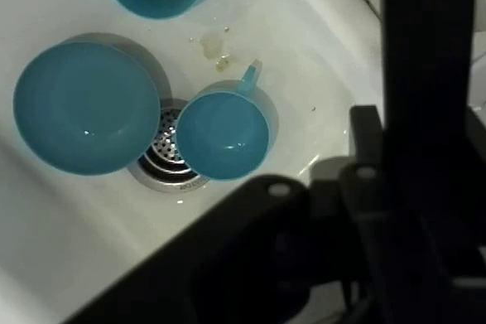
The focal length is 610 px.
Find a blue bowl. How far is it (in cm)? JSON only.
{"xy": [84, 96], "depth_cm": 64.7}
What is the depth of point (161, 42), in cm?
65.6
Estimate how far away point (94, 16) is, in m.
0.635
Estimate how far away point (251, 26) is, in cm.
65.9
